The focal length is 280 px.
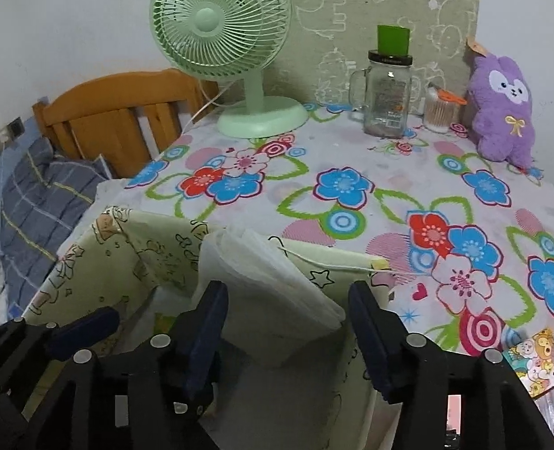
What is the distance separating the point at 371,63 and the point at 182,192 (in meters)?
0.34

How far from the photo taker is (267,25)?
0.29 m

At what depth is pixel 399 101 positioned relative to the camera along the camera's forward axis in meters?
0.36

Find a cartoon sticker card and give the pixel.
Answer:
(534,358)

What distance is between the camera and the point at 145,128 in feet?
2.38

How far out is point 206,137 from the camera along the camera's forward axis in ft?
1.55

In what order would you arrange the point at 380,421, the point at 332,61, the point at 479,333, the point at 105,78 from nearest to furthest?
the point at 380,421
the point at 479,333
the point at 332,61
the point at 105,78

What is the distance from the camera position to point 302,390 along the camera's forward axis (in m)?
0.16

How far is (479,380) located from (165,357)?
9.2 centimetres

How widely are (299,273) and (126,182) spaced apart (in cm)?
55.4

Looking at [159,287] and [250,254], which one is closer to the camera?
[250,254]

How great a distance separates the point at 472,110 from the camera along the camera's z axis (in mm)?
391

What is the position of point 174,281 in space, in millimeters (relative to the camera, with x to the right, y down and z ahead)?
(-81, 44, 203)

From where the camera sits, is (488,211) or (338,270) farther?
(488,211)

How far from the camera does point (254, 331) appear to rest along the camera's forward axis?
5.66 inches

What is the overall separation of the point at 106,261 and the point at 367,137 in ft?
1.34

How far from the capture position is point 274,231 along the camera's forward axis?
287 mm

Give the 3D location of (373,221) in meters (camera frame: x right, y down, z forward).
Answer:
(0.103, -0.003, 0.283)
